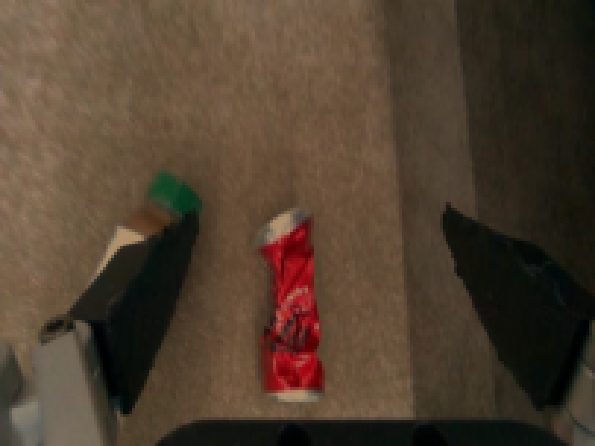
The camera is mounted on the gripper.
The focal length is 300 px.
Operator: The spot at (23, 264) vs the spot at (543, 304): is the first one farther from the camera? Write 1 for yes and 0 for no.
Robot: 1
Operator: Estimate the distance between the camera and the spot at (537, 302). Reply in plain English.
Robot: Its depth is about 8 cm.
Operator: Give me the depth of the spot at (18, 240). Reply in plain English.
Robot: It's roughly 25 cm from the lens.
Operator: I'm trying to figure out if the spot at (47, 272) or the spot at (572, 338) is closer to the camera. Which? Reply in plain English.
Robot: The closer one is the spot at (572, 338).
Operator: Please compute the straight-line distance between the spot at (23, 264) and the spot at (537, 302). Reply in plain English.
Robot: Roughly 34 cm in a straight line.
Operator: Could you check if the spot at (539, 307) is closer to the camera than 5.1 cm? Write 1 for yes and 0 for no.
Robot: 0
